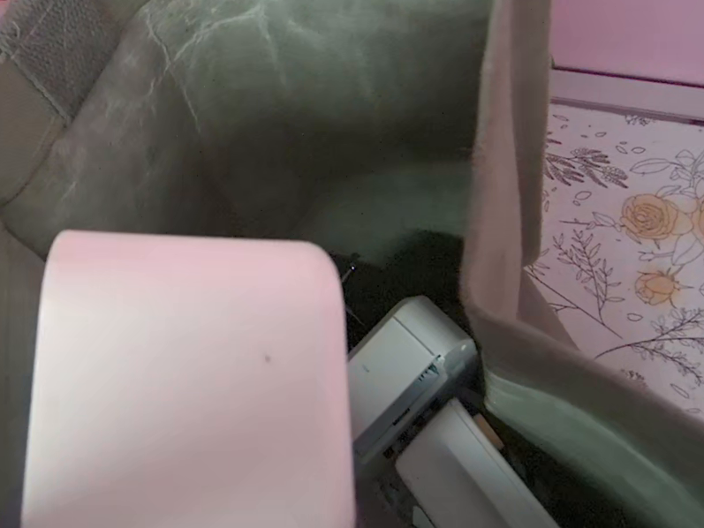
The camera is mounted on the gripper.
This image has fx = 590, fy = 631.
the spot at [626, 319] to the spot at [31, 33] straight line (millimeters) = 351
larger camera distance the spot at [260, 430] or the spot at [626, 319] = spot at [626, 319]
the spot at [285, 318] to the spot at [217, 16] dist (millimeters) = 146
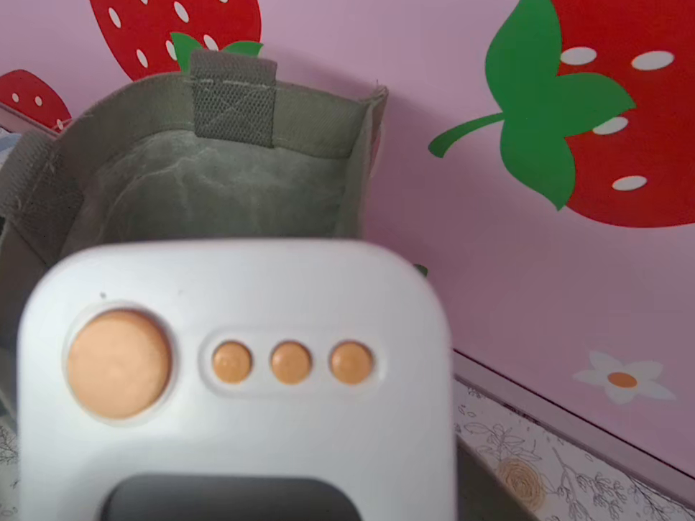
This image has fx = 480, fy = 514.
the spot at [532, 62] to the spot at [198, 295] straight line (millimeters) = 281
larger camera distance the spot at [532, 62] or the spot at [470, 266] = spot at [470, 266]
the spot at [470, 266] to the spot at [537, 208] dist (millimeters) = 74
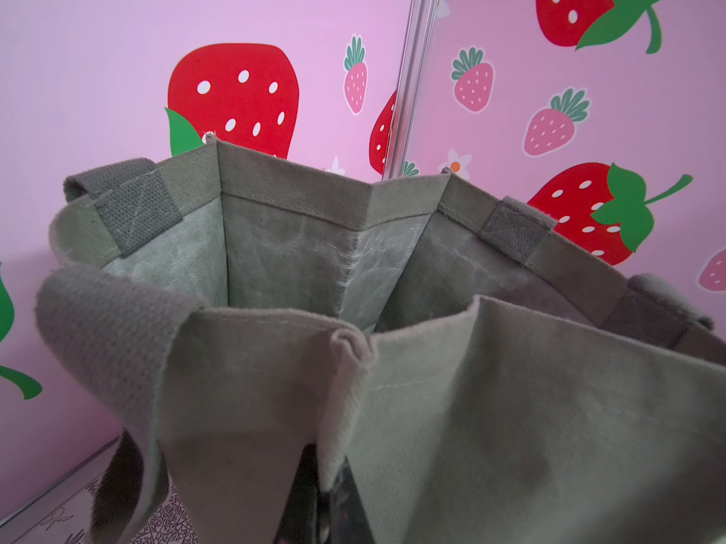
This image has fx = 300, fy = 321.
the spot at [394, 232] to the spot at [581, 25] straight line (millimeters) = 508
larger camera distance the spot at [570, 476] or the spot at [581, 25] = spot at [581, 25]
the spot at [570, 476] to the spot at [460, 175] dist (millimeters) = 595
